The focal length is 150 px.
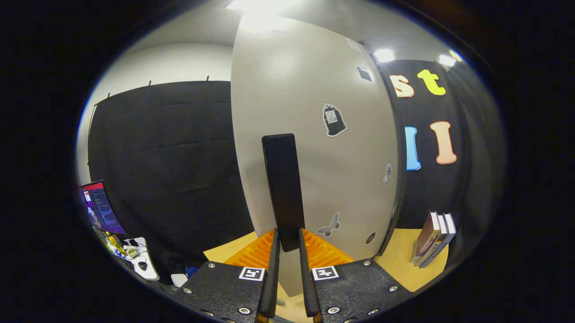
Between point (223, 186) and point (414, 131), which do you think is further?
point (223, 186)

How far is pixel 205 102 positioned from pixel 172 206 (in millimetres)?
928

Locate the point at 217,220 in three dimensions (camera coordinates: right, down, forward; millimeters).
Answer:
(-550, 452, 938)

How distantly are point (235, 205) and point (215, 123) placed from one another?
0.741 m

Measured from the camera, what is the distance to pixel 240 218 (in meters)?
1.053

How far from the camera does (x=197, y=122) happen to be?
2.927 feet

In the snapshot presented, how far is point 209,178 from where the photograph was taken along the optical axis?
3.064 ft

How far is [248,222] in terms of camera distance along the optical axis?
1.098m

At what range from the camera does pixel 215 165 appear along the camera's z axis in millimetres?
973

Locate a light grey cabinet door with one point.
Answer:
[314, 112]

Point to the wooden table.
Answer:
[397,259]

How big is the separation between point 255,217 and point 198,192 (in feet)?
3.123

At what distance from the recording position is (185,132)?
833 millimetres

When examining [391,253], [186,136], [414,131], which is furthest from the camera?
[186,136]

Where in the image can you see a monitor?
(101, 208)

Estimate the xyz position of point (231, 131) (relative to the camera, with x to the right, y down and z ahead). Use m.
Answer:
(-0.470, -0.327, 1.063)

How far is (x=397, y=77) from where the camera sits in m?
0.627

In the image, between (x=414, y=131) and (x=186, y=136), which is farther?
(x=186, y=136)

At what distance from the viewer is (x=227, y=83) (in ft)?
3.329

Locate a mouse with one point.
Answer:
(143, 265)

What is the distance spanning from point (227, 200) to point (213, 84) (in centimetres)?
112.1
